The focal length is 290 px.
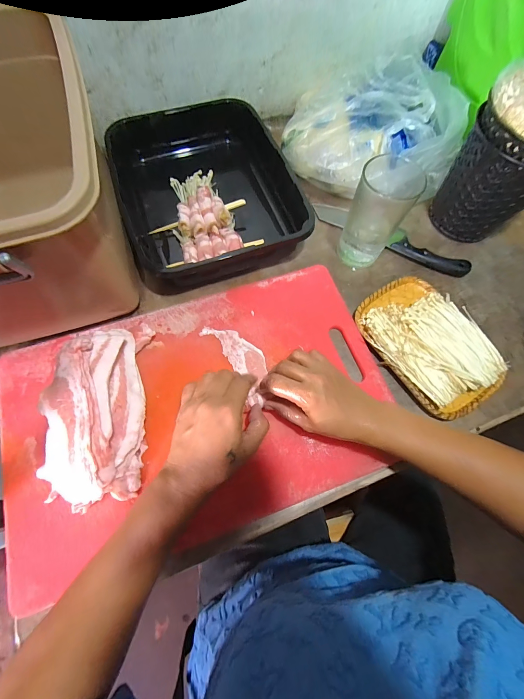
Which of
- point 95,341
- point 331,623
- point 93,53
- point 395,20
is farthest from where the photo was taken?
point 395,20

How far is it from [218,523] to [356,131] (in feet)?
1.795

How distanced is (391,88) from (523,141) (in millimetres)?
206

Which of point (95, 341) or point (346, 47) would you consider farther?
point (346, 47)

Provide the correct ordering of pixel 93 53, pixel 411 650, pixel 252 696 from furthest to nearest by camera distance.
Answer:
pixel 93 53 → pixel 411 650 → pixel 252 696

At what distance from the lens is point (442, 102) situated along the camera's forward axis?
0.448 m

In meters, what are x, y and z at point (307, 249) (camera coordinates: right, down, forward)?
(0.068, -0.151, 0.442)

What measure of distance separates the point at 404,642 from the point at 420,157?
54.1cm

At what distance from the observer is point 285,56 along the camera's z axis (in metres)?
0.473

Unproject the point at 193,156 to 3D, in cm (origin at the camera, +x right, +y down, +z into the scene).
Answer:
(-11.7, -33.1, 50.5)

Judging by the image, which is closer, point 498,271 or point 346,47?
point 498,271

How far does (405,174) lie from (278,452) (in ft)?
1.343

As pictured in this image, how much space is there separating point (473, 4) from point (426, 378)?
1.776 ft

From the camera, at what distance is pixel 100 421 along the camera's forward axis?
0.918 feet

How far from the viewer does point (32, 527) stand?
0.295 metres

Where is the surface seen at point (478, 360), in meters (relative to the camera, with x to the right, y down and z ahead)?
(0.262, 0.014, 0.356)

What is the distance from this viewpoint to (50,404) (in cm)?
28.0

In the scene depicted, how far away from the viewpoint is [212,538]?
30.2 centimetres

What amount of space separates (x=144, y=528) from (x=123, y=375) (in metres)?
0.157

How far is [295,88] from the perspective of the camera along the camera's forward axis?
1.690ft

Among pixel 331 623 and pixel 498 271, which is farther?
pixel 498 271

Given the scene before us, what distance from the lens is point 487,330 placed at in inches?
16.25

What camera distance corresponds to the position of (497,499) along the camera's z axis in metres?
0.260
